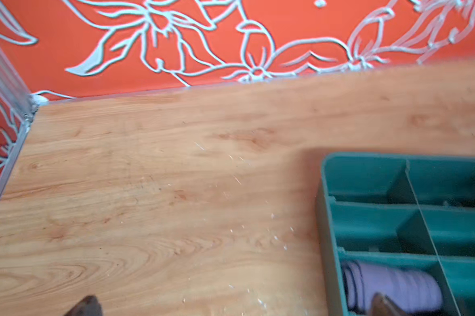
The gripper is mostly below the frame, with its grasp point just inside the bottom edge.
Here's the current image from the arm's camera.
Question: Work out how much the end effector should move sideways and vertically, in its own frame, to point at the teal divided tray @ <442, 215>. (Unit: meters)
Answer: Right 0.278 meters, down 0.138 meters.

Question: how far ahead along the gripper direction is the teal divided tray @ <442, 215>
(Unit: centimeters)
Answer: 21.8 centimeters.

